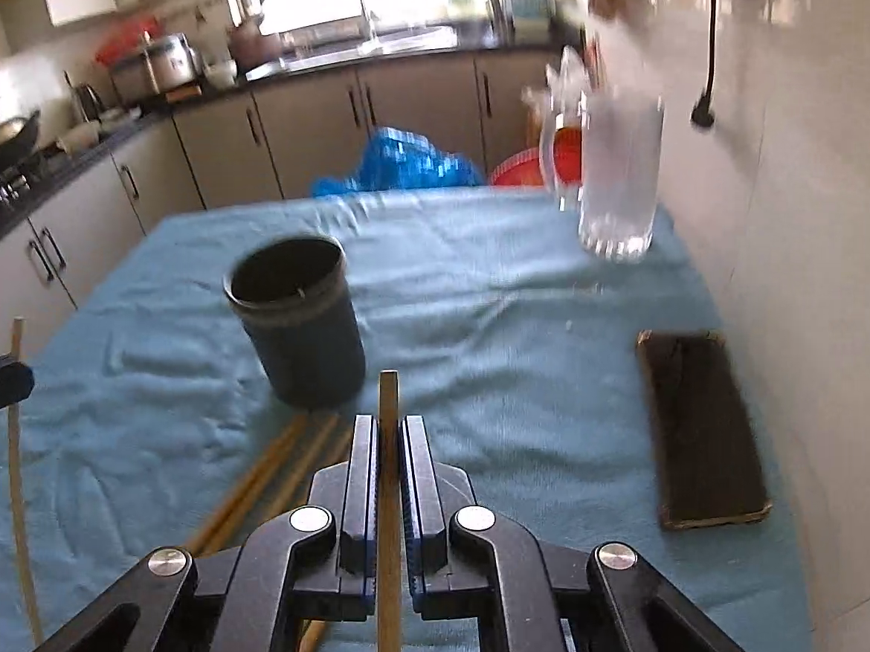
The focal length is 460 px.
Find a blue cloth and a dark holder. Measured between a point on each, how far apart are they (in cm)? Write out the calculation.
Blue cloth: pixel (506, 331), depth ≈ 35.4 cm
Dark holder: pixel (312, 341), depth ≈ 28.6 cm
Offset across the image ≈ 14.3 cm
Depth offset = 35.4 − 28.6 = 6.8 cm
Straight-line distance = √(offset across the image² + depth offset²) = √(14.3² + 6.8²) = 15.8 cm
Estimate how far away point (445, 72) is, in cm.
124.8
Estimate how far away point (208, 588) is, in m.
0.059
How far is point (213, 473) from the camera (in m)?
0.292
